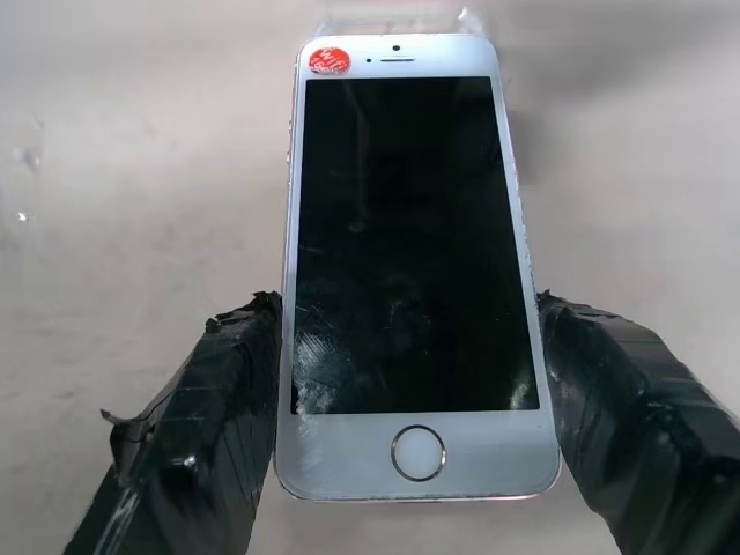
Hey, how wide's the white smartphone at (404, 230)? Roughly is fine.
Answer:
About 0.06 m, judging by the image.
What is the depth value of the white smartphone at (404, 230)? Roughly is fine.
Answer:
0.11 m, roughly.
